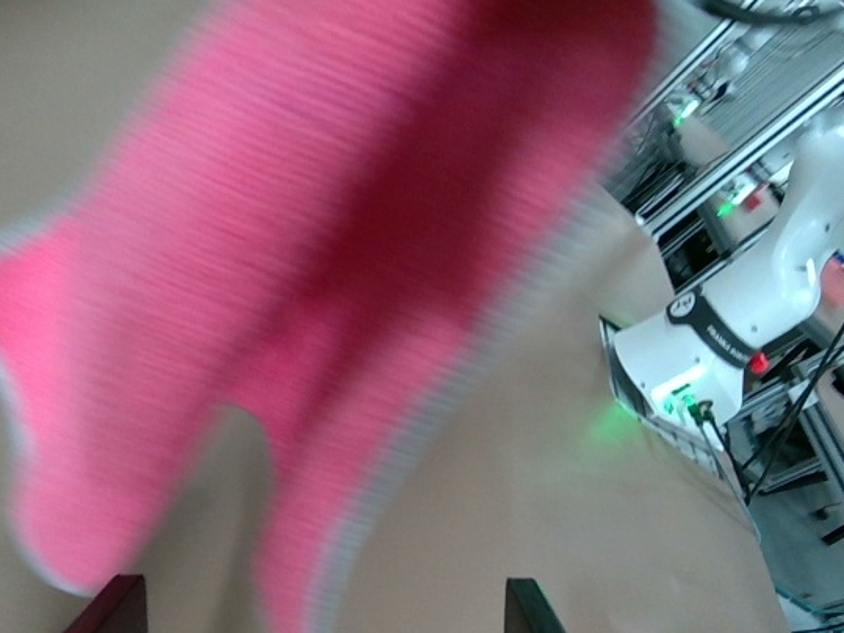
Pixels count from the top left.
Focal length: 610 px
(1) Q: in the end effector's frame, how should the end effector translate to align with the pink towel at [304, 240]?
a. left 0.00 metres and down 0.09 metres b. left 0.00 metres and up 0.09 metres
Solution: b. left 0.00 metres and up 0.09 metres
